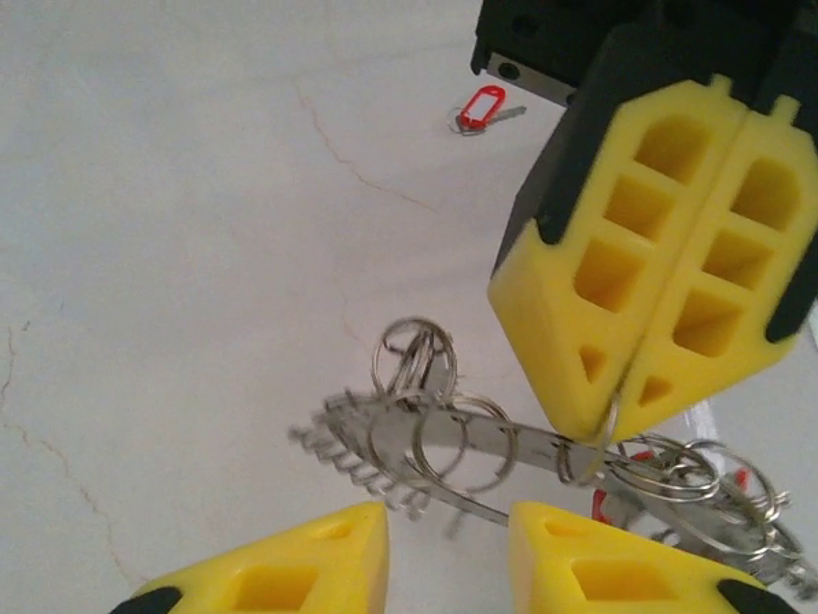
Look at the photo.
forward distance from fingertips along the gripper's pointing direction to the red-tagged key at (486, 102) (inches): 14
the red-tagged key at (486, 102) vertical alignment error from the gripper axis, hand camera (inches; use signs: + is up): 2
